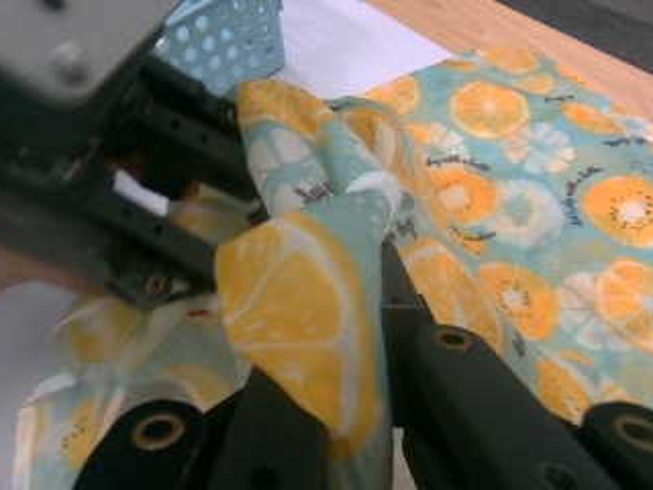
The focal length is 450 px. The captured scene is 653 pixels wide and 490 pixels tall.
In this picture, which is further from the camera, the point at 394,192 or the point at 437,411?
the point at 394,192

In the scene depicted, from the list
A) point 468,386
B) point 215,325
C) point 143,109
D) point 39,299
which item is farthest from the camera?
point 39,299

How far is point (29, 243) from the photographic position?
121 millimetres

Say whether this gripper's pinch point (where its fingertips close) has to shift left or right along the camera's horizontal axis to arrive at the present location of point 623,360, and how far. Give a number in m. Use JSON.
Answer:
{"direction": "right", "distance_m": 0.136}

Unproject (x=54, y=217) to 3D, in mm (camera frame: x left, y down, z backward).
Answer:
(76, -8, -120)

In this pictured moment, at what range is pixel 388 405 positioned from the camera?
0.075 meters

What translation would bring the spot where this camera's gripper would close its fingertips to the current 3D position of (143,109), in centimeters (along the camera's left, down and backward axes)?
(6.5, -5.2, -3.3)

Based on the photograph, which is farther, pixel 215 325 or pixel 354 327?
pixel 215 325

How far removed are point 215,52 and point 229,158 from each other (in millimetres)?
181

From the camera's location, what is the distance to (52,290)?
27.1cm

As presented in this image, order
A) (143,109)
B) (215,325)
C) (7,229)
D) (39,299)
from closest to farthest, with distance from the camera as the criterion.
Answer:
(7,229), (143,109), (215,325), (39,299)

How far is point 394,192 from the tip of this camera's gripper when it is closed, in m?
0.026

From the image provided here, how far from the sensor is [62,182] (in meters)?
0.122

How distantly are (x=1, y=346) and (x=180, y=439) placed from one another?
0.882 ft

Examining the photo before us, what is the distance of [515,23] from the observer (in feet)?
1.267

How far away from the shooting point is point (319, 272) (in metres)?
0.075

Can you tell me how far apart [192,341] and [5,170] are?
0.103m

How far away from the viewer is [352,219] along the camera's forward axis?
88 mm

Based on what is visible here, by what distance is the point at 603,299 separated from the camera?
0.230 meters

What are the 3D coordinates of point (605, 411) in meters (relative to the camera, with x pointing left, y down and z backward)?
(-0.036, 0.022, -0.059)

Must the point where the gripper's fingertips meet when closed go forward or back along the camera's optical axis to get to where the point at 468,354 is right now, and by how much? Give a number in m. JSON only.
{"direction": "back", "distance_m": 0.043}

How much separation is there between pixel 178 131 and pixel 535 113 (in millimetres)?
238

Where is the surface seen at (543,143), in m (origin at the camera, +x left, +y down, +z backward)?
(-0.134, -0.063, -0.280)

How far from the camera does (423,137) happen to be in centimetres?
29.1

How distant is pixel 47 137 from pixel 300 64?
0.272 meters

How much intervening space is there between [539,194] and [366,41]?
19.3 cm

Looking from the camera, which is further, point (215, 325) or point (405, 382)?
point (215, 325)
